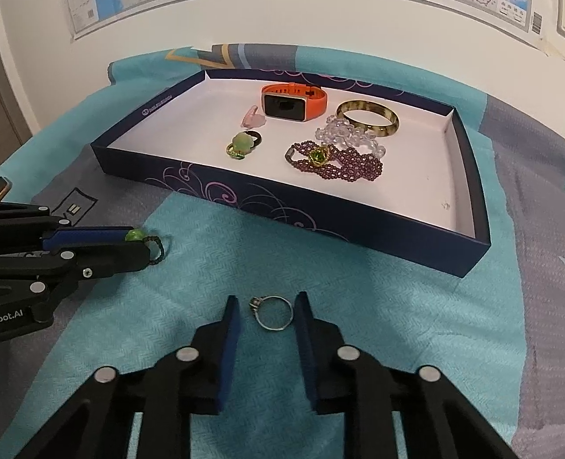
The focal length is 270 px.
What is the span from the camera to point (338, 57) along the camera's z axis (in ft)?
0.96

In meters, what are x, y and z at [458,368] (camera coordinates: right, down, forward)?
(0.088, 0.067, 0.100)

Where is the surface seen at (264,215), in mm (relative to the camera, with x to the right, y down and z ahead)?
(-10, -9, 163)

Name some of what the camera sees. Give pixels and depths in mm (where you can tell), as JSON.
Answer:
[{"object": "silver ring", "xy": [272, 312]}, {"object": "tray", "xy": [352, 222], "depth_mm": 138}]

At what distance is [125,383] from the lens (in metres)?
0.06

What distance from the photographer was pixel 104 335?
11.5 centimetres

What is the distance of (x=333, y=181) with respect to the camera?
185 mm

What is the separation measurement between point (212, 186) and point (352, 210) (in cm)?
8.5

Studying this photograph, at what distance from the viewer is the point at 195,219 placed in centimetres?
16.8

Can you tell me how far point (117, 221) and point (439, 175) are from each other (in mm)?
249

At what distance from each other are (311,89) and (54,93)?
3.232 ft

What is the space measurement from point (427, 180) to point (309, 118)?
12.0 centimetres

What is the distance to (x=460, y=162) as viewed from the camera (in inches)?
7.13

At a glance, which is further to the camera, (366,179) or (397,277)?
(366,179)

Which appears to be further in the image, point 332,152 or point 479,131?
point 479,131

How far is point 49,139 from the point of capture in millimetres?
285

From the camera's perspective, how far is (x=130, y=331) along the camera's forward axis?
11.8cm

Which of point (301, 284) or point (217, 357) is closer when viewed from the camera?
point (217, 357)
